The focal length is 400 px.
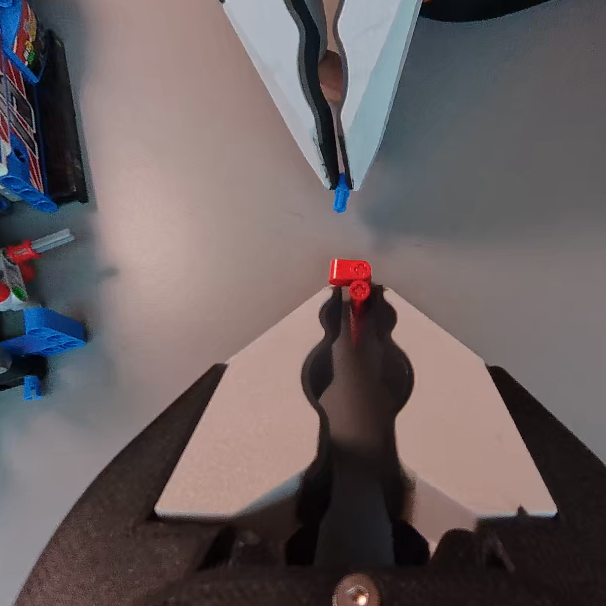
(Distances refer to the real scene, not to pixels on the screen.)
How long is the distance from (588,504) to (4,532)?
17.8cm

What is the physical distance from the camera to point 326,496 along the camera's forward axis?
75 millimetres

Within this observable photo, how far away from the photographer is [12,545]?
14.5 centimetres

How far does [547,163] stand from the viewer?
0.162 meters

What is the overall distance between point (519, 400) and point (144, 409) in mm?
130

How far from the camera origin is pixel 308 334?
106 mm

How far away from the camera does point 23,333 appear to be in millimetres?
174

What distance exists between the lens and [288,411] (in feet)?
0.271

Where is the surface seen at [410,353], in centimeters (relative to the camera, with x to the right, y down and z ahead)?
(2.8, 1.3, 9.6)

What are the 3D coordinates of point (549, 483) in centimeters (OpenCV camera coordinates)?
(4.3, 3.1, 6.1)

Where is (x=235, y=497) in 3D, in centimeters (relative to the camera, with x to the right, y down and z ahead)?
(-1.0, 3.3, 6.6)

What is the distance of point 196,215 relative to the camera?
18.1cm

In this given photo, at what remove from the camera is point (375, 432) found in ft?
0.449

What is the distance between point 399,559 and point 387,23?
16.6 centimetres

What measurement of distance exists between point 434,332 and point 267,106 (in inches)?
5.70

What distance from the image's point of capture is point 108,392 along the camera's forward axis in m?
0.159
